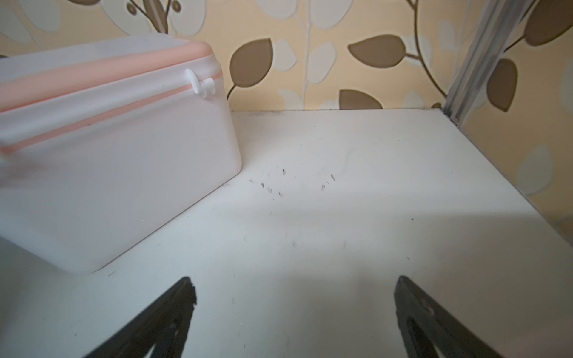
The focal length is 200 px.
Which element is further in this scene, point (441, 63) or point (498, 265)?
point (441, 63)

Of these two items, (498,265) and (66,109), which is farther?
(498,265)

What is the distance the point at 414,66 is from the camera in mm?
412

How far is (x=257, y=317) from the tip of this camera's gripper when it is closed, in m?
0.098

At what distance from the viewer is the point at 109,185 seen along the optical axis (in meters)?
0.174

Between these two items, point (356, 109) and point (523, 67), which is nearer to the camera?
point (523, 67)

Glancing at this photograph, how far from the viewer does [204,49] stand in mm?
199

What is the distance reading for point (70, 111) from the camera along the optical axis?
142 mm

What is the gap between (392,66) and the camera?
41.6 cm

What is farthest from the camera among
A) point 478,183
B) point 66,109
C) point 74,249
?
point 478,183

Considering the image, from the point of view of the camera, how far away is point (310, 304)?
0.172 m

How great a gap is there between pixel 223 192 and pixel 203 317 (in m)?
0.139

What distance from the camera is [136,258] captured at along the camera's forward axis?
0.210 m

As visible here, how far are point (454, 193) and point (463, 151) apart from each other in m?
0.103

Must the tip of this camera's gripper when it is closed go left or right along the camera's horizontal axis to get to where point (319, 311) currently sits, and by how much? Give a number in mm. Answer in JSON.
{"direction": "right", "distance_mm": 23}

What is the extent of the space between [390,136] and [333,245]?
0.235m

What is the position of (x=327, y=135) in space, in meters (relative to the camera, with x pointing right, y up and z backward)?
(0.067, 0.069, -0.368)

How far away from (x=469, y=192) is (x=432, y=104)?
0.903ft

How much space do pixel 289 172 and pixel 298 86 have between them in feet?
0.810

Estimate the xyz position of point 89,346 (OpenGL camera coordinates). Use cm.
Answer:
(-15.9, -12.6, -15.9)

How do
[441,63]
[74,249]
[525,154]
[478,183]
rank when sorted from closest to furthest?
[74,249], [478,183], [525,154], [441,63]

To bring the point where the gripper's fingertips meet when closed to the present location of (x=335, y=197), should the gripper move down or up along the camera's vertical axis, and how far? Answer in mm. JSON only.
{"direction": "up", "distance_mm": 25}

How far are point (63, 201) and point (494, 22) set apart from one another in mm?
588

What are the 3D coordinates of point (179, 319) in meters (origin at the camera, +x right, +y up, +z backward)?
(-0.048, -0.058, -0.086)

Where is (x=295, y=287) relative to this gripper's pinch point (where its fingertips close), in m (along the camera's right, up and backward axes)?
(0.004, -0.044, -0.087)

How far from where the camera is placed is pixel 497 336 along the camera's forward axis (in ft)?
0.494

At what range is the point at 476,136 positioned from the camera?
1.273 feet
